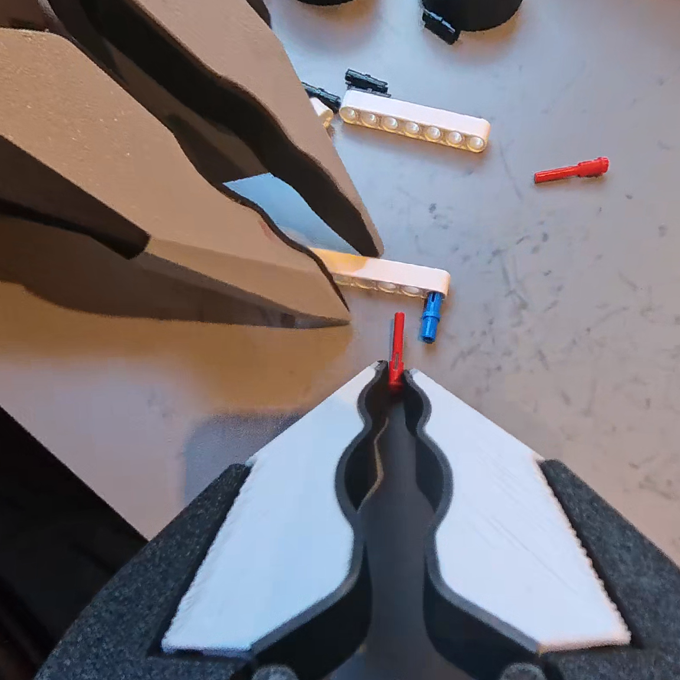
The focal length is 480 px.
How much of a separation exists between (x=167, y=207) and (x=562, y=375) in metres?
0.121

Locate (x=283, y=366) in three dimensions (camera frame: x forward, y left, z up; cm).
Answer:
(16.0, 1.7, -1.0)

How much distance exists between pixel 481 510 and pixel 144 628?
0.055 m

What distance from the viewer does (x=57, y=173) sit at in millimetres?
109

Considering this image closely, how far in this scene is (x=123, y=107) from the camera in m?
0.117

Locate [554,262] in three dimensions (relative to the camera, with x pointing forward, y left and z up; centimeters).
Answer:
(16.5, -7.6, 2.6)

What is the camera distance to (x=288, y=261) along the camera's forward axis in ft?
0.450

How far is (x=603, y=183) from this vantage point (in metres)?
0.175

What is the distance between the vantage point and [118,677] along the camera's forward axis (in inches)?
2.25

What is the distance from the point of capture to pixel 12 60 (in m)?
0.107

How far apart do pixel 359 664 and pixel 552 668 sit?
0.088 m

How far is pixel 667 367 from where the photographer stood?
0.476 feet

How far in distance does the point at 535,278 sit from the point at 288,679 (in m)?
0.147

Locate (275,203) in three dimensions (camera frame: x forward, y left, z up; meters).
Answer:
(0.185, 0.021, 0.047)

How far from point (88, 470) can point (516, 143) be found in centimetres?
18.7

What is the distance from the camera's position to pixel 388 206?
0.181 metres

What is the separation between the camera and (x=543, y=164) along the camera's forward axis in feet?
0.593
